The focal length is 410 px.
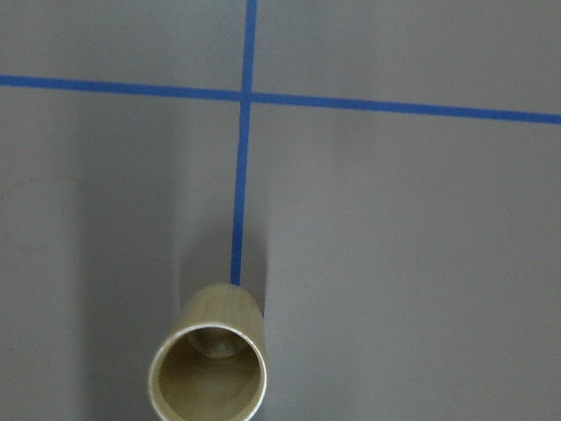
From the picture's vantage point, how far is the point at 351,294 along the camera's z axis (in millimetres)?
412

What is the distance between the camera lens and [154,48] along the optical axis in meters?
0.39

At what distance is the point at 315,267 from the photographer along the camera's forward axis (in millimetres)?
408

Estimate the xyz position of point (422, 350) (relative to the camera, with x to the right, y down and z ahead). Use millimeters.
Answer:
(146, 146, 419)

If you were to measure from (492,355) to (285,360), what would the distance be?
0.22 meters

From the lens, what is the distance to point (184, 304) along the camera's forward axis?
1.315 feet

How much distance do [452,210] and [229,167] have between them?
231 mm

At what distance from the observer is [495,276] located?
421mm

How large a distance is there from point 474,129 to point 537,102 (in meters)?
0.07

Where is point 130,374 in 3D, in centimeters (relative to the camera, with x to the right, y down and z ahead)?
(-14.9, 16.4, 40.0)

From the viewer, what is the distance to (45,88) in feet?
1.26

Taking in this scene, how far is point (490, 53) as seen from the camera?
1.350 feet

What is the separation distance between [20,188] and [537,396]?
0.57m

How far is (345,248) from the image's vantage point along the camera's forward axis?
1.343 feet

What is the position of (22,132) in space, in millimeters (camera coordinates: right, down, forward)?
(-246, -73, 384)

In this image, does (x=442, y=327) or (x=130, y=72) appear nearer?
(x=130, y=72)

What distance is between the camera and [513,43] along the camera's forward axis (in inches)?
16.25

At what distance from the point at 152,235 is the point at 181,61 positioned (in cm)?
17.1

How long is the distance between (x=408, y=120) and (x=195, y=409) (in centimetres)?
32.6

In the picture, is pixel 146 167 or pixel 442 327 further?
pixel 442 327
